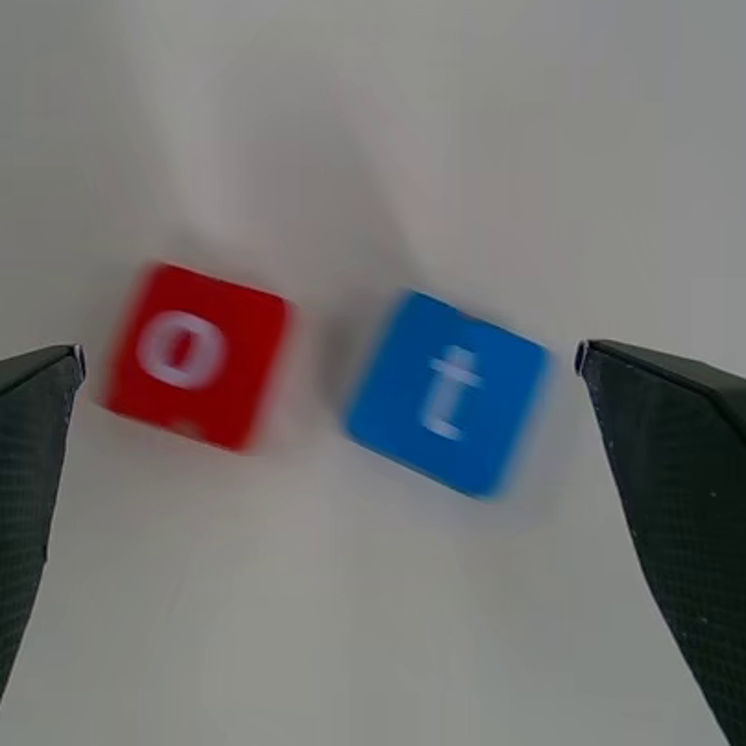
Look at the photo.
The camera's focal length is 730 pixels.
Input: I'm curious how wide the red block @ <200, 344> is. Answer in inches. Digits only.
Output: 1.2
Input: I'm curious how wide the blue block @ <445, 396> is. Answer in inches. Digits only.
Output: 1.2
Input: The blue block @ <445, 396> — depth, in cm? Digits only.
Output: 13.7
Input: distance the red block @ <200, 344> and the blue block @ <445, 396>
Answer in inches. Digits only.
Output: 1.9
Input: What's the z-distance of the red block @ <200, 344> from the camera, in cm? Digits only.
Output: 14.1
